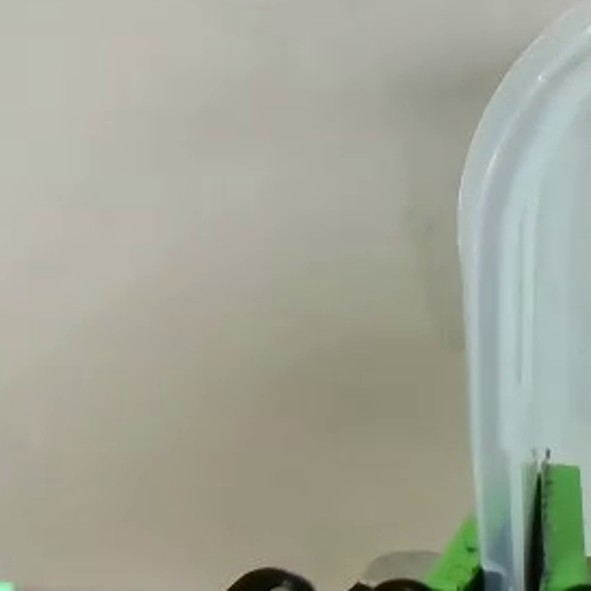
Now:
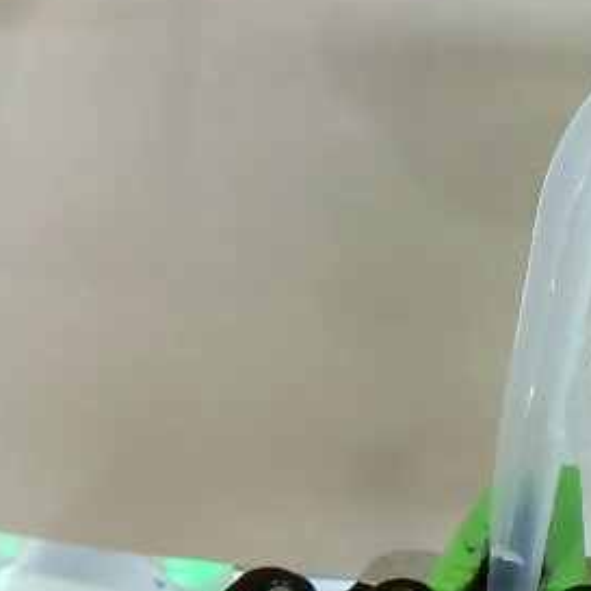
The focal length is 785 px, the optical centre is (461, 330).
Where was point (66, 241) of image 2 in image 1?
out of view
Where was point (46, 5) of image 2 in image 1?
out of view
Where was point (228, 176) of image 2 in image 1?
out of view
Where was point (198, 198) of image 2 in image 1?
out of view
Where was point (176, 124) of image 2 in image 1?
out of view
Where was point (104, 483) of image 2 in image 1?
out of view
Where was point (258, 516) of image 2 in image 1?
out of view
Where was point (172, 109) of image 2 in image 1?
out of view
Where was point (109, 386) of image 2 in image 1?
out of view
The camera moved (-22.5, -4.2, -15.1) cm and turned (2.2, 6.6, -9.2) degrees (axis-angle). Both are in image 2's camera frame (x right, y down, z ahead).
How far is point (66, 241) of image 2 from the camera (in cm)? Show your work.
Same point in image 1: out of view, so can't triangulate
Depth ≈ 32.4 cm
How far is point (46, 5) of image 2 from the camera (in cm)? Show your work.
Same point in image 1: out of view, so can't triangulate
Depth ≈ 29.3 cm
